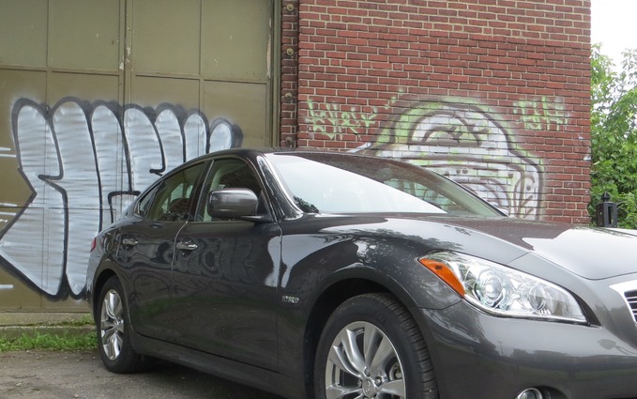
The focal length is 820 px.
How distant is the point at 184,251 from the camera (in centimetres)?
498

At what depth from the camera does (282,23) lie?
9.05m

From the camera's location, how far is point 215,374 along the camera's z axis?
4.61 meters

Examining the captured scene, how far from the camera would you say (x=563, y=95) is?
9.23m

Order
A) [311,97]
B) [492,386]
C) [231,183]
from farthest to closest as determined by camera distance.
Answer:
1. [311,97]
2. [231,183]
3. [492,386]

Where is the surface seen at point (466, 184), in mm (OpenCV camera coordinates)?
(1620, -164, 8941)

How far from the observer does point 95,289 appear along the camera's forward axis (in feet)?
20.8

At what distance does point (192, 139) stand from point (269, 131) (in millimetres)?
852

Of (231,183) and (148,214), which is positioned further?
(148,214)

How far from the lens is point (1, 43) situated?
29.1 ft

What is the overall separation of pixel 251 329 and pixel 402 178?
1330mm

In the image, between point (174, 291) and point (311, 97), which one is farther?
point (311, 97)

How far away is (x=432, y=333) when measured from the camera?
3183mm

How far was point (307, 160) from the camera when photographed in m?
4.78

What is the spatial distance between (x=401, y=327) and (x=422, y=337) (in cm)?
10

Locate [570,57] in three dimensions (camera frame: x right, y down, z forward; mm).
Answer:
(2866, -1608, 9279)

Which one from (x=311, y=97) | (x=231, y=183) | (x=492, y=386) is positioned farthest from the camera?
(x=311, y=97)

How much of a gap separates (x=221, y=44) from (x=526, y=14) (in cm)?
342

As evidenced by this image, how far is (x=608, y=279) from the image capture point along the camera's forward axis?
3222 millimetres

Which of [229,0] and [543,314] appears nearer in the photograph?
[543,314]

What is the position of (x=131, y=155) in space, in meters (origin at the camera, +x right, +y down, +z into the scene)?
(-2.01, -0.47, 8.95)

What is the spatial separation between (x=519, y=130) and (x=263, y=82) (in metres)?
2.91

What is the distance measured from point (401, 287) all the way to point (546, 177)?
622 cm
